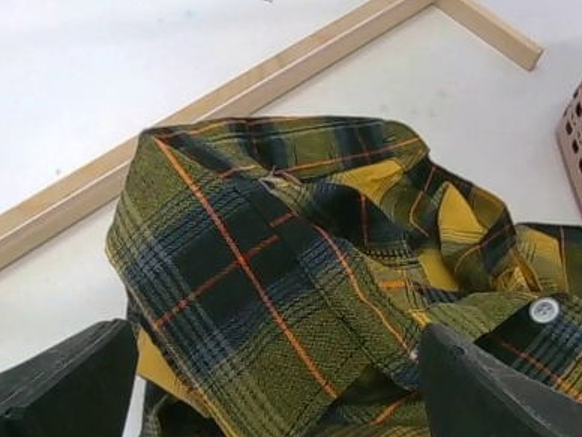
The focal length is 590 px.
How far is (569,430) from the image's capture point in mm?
77

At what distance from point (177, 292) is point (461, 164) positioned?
39.4 cm

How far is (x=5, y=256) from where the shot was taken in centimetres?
42.0

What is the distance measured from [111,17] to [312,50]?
0.666ft

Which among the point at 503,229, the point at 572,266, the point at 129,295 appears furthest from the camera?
the point at 572,266

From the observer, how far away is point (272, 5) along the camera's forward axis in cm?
63.0

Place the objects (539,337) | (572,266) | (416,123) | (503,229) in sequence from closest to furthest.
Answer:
(539,337), (503,229), (572,266), (416,123)

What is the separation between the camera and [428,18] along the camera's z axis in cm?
64.7

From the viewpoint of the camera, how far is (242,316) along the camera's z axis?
20.5 cm

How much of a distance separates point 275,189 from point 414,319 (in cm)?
7.6

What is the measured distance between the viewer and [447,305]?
0.799 ft

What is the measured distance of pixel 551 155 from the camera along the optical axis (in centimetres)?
55.5

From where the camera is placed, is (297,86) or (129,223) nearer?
(129,223)

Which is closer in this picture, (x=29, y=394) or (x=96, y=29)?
(x=29, y=394)

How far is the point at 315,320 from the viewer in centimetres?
21.3

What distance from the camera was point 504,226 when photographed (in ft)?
1.256

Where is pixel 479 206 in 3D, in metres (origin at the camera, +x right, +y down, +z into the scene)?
(0.140, -0.008, 0.438)

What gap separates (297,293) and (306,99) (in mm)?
373

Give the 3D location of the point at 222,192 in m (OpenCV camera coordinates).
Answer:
(-0.024, -0.009, 0.211)

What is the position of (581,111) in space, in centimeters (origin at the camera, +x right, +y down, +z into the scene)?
(25.2, -9.2, 51.5)

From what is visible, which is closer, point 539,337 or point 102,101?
point 539,337

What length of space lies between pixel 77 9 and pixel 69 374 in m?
0.565

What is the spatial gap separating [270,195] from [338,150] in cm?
19.3
